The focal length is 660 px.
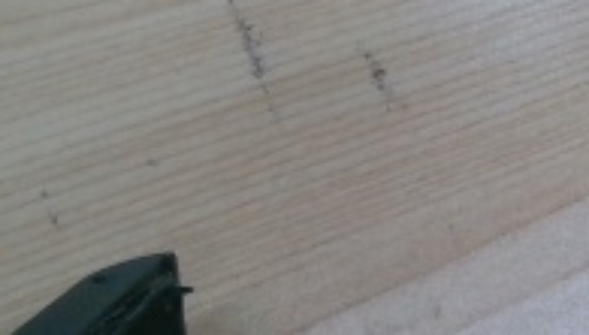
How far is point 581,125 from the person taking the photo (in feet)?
0.38

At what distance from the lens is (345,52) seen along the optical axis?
0.13 meters

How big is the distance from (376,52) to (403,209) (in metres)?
0.04

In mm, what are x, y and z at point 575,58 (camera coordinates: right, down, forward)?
(55, -22, 124)

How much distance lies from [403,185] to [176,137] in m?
0.04

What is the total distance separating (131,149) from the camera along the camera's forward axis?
0.422ft

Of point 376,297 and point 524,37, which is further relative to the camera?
point 524,37

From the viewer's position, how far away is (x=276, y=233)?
0.371 feet

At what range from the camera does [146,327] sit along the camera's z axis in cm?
7.8

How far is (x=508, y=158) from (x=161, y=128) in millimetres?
65

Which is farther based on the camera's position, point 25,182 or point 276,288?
point 25,182

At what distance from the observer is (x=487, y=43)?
0.13 meters

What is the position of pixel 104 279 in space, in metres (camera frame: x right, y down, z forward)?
(-0.022, 0.013, 0.082)

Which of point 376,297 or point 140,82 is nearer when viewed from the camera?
point 376,297

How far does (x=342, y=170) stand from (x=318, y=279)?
21 mm

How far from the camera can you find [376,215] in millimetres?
112

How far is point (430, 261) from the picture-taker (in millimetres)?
105

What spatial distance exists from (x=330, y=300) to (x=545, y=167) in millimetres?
44

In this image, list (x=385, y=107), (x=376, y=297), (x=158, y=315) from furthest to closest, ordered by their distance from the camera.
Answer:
(x=385, y=107) → (x=376, y=297) → (x=158, y=315)

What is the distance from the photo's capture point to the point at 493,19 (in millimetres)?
133

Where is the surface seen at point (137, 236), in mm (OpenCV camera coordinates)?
(-26, 12, 118)

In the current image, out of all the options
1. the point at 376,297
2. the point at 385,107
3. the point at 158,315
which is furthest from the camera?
the point at 385,107

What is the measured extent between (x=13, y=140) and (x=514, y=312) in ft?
0.32
